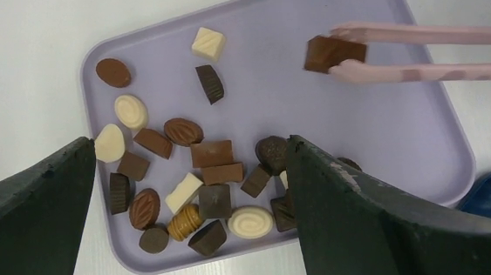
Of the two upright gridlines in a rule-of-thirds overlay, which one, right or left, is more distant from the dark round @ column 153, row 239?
right
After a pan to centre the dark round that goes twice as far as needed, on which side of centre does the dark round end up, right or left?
right
